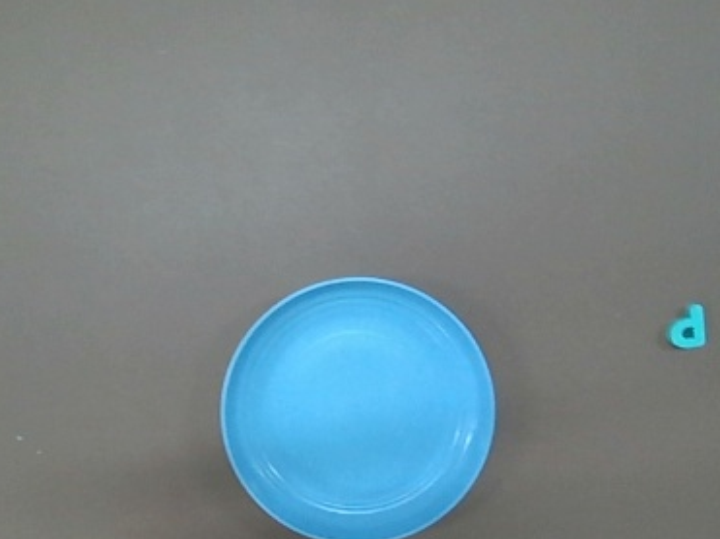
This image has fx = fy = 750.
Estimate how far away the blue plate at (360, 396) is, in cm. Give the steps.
True size: about 19.7 cm
Edge pixels: (222, 411), (493, 411)
Apparent size = 493 - 222 = 271 px
Distance from the camera = focal length * true size / apparent size = 750 * 19.7 / 271 = 54.5 cm
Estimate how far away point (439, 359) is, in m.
0.556
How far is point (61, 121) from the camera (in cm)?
54.0
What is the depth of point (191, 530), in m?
0.582
